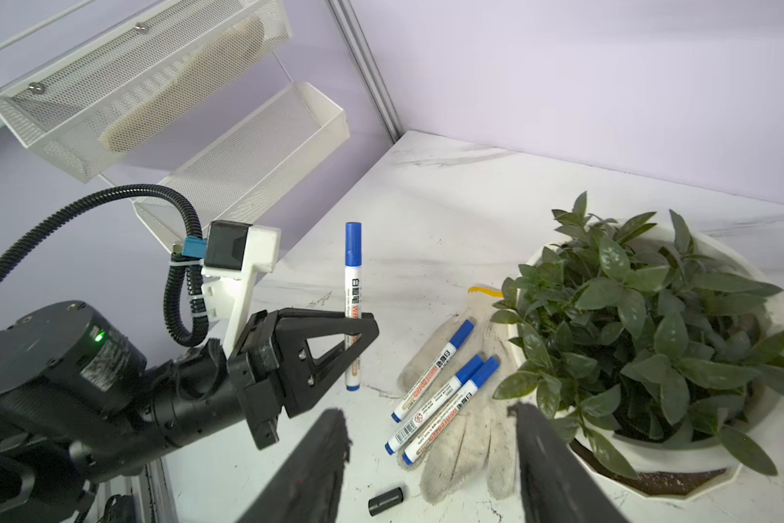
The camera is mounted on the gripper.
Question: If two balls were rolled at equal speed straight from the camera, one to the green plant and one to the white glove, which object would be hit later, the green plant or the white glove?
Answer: The white glove

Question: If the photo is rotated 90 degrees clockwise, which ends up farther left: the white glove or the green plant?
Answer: The white glove

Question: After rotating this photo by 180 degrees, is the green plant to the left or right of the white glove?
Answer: Left

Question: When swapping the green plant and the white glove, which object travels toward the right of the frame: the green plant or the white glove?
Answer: The white glove

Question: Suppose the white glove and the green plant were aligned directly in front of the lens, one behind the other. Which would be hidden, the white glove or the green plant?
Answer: The white glove

